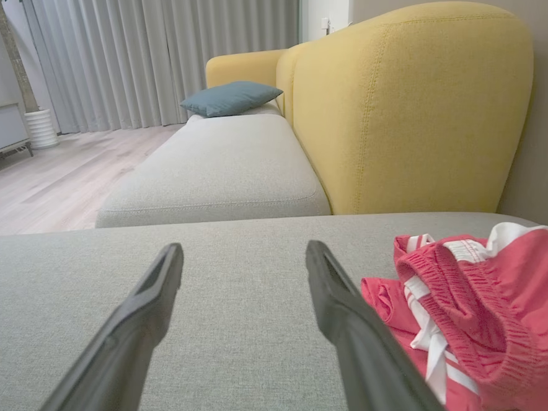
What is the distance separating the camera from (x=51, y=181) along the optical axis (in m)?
1.950

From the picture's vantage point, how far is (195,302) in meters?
0.312

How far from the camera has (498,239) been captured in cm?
26.3

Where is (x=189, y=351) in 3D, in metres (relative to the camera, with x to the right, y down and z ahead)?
(-0.075, 0.130, 0.257)

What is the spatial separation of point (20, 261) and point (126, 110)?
3.714m

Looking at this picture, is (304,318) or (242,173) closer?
(304,318)

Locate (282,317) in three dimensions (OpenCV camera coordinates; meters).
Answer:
(0.008, 0.108, 0.291)

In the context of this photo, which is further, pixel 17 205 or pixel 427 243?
pixel 17 205

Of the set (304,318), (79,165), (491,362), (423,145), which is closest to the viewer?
(491,362)

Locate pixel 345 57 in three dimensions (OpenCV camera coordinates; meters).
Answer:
(0.144, -0.300, 0.661)

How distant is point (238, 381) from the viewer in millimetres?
233

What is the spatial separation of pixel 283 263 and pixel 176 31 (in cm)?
371.3

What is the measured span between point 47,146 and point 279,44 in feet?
8.848

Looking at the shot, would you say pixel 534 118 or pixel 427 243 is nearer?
pixel 427 243

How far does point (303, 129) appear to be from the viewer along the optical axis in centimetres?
117.4

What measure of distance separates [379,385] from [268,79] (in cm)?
290.2

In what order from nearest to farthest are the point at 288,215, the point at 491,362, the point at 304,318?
the point at 491,362
the point at 304,318
the point at 288,215

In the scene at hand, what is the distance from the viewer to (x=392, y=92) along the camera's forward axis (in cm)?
54.5

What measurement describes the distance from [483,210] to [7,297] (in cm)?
80.5

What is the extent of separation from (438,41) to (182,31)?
349.3 centimetres

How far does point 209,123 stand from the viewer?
144.7 cm

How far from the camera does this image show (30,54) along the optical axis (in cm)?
315.2

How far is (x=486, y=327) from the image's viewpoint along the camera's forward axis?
22.3 cm
